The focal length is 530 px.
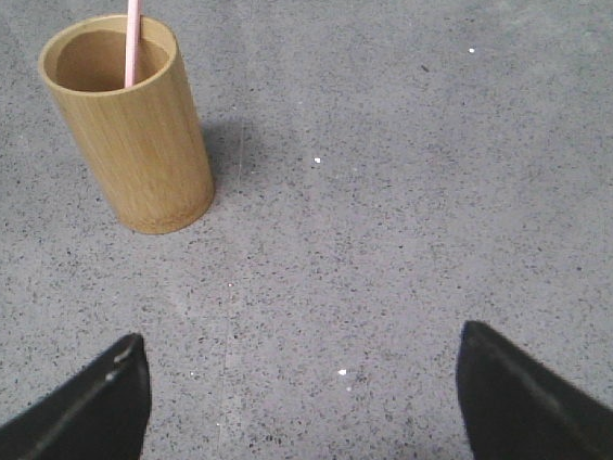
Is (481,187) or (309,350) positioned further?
(481,187)

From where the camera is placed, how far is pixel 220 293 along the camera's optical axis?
0.36 metres

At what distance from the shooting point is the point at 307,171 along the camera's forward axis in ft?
1.41

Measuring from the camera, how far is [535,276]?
0.36m

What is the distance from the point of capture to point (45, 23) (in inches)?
22.14

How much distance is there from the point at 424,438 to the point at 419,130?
252 millimetres

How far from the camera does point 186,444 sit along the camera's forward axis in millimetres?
305

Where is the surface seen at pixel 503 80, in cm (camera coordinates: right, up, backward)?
(17.9, 13.5, -48.9)

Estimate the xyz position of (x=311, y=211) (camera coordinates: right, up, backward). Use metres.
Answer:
(0.004, 0.014, -0.403)

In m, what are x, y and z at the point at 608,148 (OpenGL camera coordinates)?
(0.242, 0.066, -0.435)

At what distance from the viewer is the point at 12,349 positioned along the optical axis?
1.119 feet

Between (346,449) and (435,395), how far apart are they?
0.06m

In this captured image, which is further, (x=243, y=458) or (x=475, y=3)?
(x=475, y=3)

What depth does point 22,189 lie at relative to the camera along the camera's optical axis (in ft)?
1.39

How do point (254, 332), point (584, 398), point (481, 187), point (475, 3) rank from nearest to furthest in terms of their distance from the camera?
point (584, 398), point (254, 332), point (481, 187), point (475, 3)

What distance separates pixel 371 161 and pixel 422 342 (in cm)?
15.9

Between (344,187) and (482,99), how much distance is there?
0.16m

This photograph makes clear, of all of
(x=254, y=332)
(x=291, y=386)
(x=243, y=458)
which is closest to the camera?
(x=243, y=458)

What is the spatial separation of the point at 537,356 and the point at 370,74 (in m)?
0.29

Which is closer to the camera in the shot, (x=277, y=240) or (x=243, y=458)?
(x=243, y=458)

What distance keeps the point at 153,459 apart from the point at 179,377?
4.8cm

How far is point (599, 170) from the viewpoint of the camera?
421 mm

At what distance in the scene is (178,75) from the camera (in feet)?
1.03
